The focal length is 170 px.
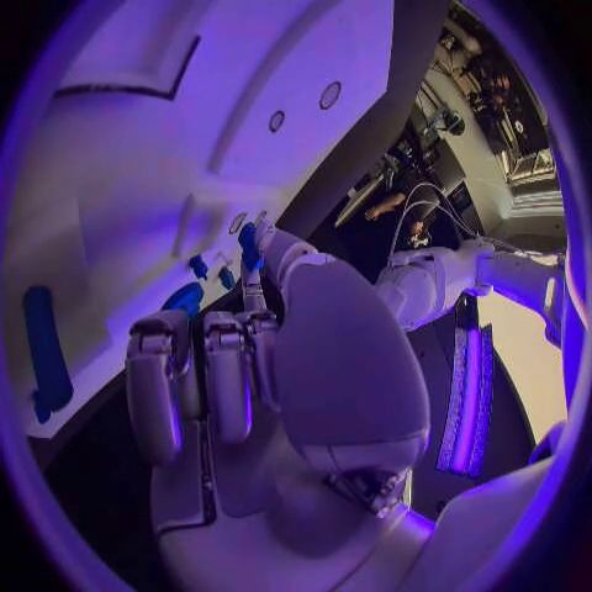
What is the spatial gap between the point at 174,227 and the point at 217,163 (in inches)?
1.84

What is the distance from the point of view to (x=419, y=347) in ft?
5.358

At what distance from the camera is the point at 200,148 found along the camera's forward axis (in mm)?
68

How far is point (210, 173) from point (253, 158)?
31 millimetres

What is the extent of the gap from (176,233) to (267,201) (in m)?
0.098

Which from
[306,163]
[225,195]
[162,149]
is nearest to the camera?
[162,149]

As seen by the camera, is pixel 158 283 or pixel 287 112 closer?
pixel 287 112

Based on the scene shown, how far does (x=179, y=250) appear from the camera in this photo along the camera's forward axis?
0.111 m

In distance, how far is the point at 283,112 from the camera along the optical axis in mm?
79

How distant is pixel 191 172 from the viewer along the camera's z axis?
0.245 ft

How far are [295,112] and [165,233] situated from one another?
4.29 inches

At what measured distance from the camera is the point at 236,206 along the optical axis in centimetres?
13.0

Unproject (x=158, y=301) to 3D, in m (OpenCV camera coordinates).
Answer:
(-0.137, 0.005, 0.139)

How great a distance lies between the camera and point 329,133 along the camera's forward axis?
138mm

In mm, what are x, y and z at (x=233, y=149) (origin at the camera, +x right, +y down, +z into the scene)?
(-34, -68, 80)

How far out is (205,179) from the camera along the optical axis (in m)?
0.086

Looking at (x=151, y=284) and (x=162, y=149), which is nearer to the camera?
(x=162, y=149)

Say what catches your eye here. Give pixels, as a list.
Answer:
- board (147,137)
